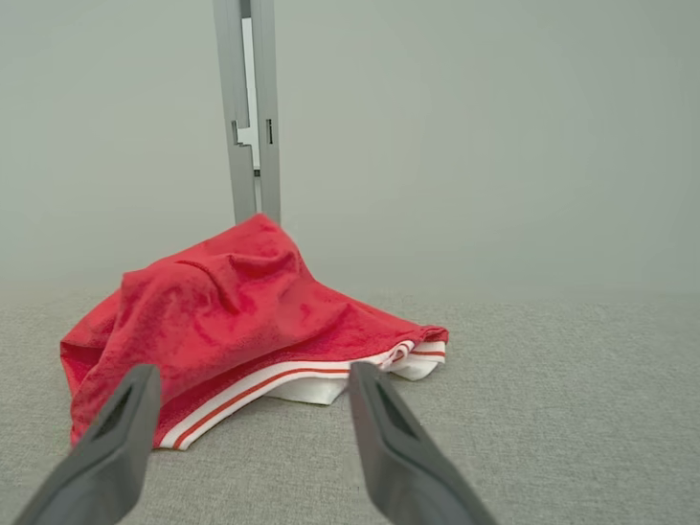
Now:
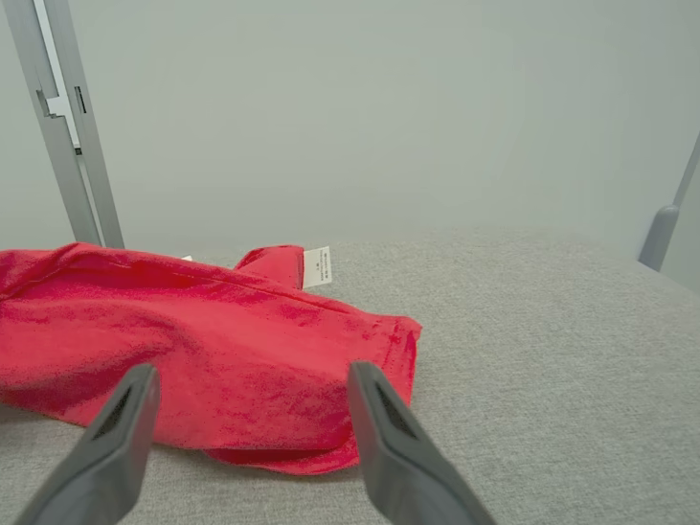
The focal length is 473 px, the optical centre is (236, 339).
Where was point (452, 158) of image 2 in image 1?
[653, 216]
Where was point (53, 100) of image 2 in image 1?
[243, 130]
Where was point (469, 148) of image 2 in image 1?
[675, 207]
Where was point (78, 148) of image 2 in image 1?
[257, 172]
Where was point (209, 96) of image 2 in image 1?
[393, 134]
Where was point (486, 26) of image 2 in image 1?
out of view
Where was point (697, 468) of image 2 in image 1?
out of view
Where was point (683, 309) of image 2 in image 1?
out of view
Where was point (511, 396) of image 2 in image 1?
out of view
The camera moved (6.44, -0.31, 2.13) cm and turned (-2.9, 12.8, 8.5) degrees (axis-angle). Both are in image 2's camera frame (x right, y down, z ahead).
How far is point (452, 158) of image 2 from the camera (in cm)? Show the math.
Same point in image 1: (653, 216)
Lens distortion: too large to triangulate
Depth by eye ≈ 74.8 cm
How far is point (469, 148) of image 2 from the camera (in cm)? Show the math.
Same point in image 1: (675, 207)
Lens distortion: too large to triangulate
Depth by eye ≈ 74.1 cm
